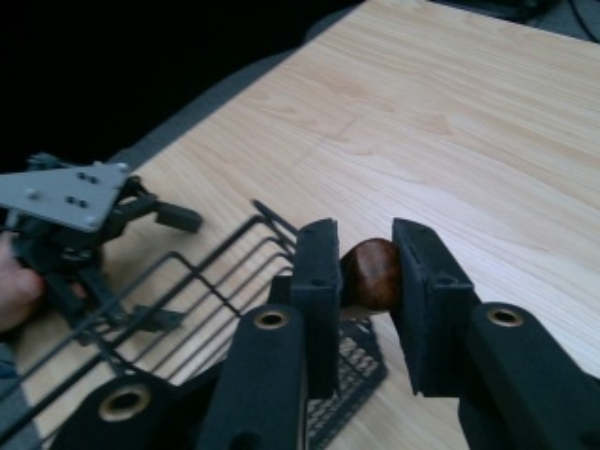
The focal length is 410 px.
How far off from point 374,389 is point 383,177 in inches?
7.27

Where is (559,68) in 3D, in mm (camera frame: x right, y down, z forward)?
(257, -155, 383)

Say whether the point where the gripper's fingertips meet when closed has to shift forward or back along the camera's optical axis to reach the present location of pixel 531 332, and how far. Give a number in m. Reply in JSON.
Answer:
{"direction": "back", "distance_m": 0.048}

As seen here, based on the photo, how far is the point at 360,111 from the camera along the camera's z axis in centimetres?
42.3

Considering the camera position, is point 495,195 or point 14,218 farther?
point 495,195

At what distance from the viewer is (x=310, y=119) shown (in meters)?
0.44

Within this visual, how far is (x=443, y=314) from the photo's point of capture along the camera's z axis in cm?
7.5

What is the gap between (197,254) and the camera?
37.2 cm

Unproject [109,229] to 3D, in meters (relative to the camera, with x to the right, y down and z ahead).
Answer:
(-0.151, 0.004, 0.335)

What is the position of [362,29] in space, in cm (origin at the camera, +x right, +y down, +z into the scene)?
(8.0, -24.9, 51.3)

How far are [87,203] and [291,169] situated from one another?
187 mm

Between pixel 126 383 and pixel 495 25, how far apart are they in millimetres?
524

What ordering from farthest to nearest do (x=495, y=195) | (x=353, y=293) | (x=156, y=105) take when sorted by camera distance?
(x=156, y=105)
(x=495, y=195)
(x=353, y=293)

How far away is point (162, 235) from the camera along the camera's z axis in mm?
397

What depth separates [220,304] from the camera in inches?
13.25

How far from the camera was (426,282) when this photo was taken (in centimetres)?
7.9

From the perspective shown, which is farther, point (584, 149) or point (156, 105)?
point (156, 105)

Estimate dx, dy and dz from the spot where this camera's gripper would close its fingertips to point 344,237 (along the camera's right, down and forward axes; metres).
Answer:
(0.020, 0.002, 0.227)

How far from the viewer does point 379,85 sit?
0.44m

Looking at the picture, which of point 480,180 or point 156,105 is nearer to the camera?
point 480,180

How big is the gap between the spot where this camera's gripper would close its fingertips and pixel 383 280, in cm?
1.8

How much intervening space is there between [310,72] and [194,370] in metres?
0.35

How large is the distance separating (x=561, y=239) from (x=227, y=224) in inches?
10.87

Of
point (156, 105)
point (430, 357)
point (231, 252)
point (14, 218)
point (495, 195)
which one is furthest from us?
point (156, 105)

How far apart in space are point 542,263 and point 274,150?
267 mm

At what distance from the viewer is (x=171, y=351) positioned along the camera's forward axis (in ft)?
1.06

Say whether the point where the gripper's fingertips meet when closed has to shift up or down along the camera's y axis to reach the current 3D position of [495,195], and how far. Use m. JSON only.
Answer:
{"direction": "up", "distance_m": 0.032}
